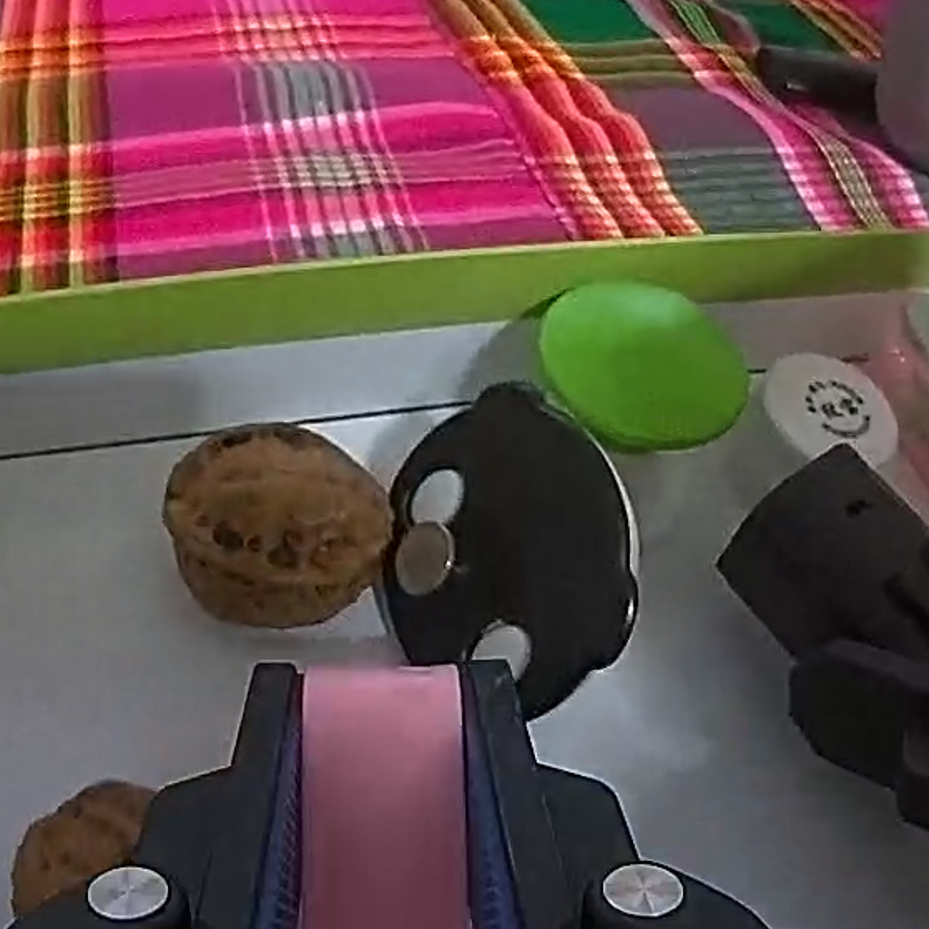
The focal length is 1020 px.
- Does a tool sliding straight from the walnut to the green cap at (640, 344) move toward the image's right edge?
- yes
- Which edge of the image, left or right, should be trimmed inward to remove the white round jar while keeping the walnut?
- right
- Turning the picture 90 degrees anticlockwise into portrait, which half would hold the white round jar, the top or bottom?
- top
